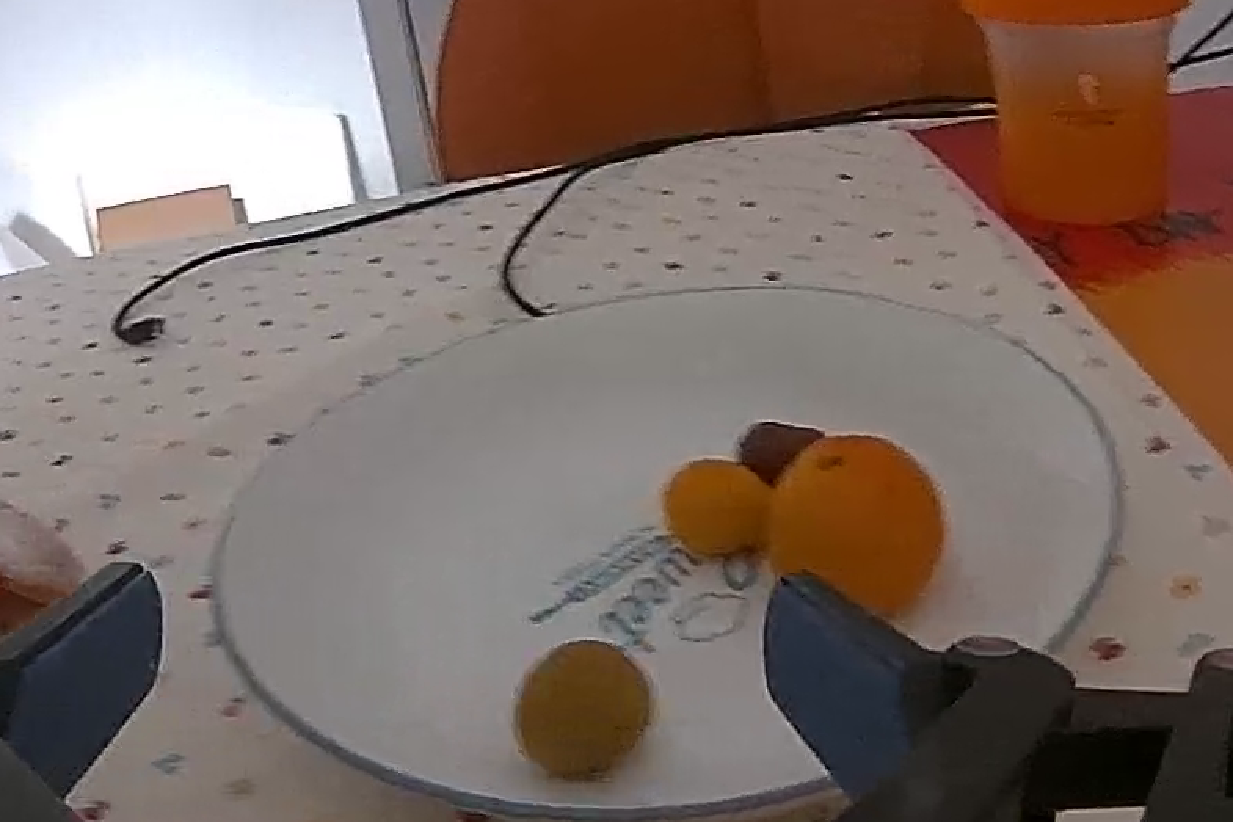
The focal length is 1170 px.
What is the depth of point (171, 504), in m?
0.37
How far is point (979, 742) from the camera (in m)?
0.07
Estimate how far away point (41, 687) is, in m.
0.10
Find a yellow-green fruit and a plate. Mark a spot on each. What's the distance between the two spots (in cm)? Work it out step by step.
Yellow-green fruit: at (581, 709), depth ≈ 20.9 cm
Plate: at (424, 523), depth ≈ 30.3 cm
Gap across the image ≈ 3.7 cm
Depth gap = 30.3 − 20.9 = 9.4 cm
Distance = √(gap across the image² + depth gap²) = √(3.7² + 9.4²) = 10.1 cm
